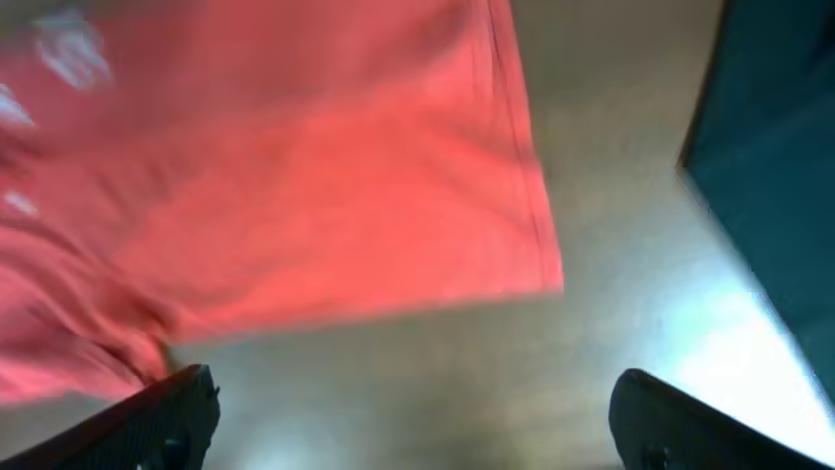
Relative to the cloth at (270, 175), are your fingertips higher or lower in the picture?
Lower.
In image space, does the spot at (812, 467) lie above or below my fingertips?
Below.
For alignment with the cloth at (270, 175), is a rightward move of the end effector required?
No.
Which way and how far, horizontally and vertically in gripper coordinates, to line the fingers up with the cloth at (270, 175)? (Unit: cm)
13.0 centimeters left, 3.9 centimeters down.
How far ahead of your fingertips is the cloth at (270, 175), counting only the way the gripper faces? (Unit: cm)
29.4 centimeters.
